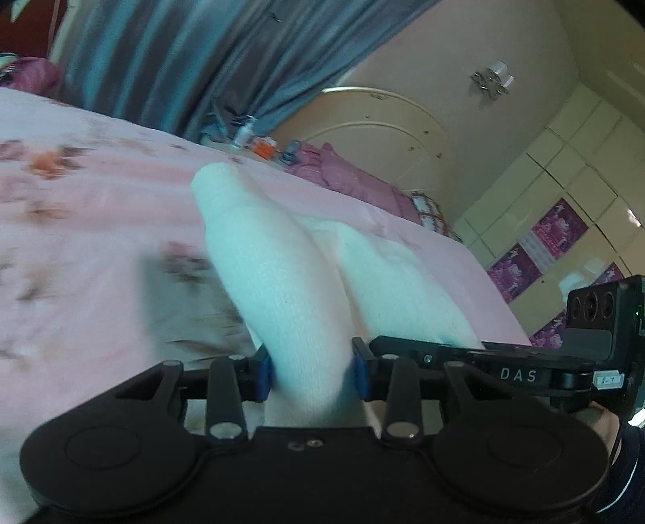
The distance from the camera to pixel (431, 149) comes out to 190 cm.
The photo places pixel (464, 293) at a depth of 79 cm.
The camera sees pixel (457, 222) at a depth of 271 cm.
